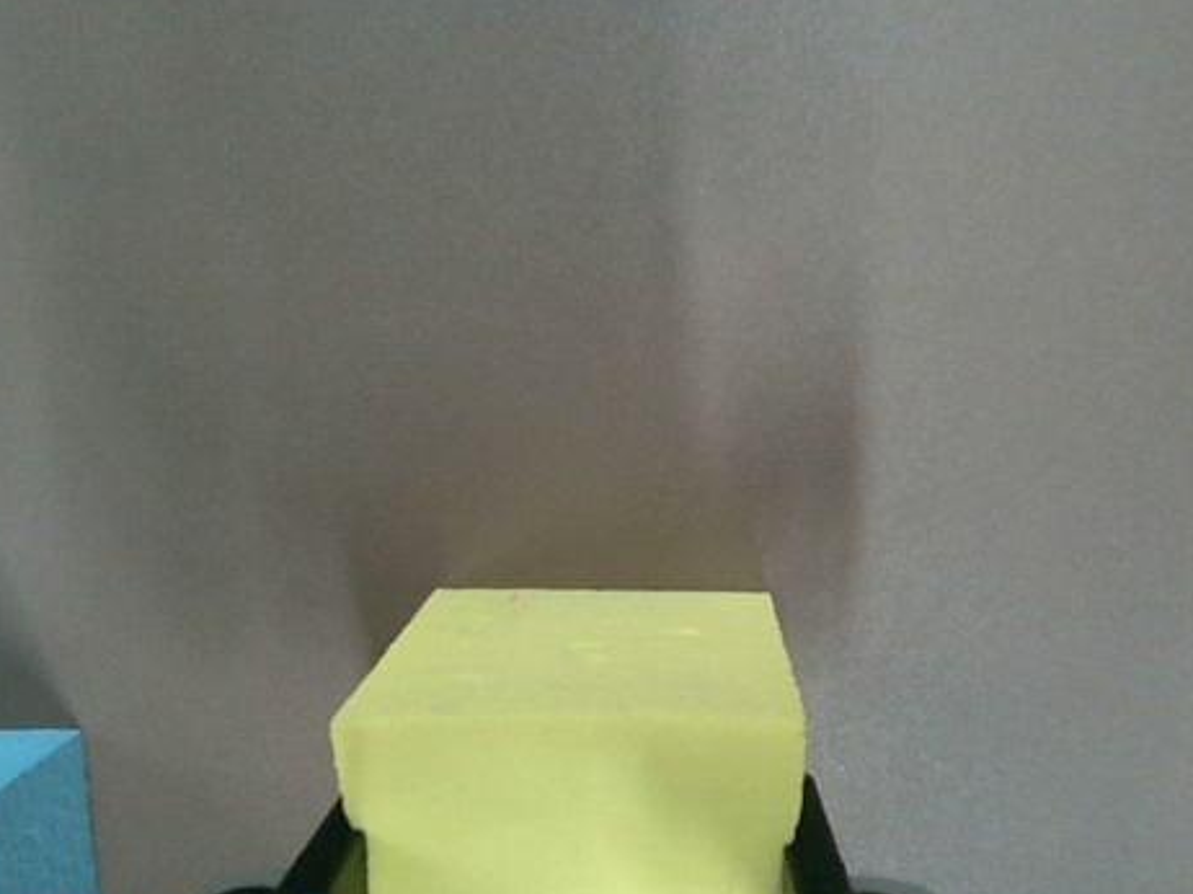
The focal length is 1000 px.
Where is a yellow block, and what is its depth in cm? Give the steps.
Location: (571, 766)
Opposite edges: (370, 838), (788, 838)
Apparent size = 788 - 370 = 418 px
Actual size ≈ 5.5 cm
Depth = focal length * actual size / apparent size = 1000 * 5.5 / 418 = 13.2 cm
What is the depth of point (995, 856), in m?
0.191
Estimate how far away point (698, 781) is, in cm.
12.8
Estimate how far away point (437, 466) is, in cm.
18.1
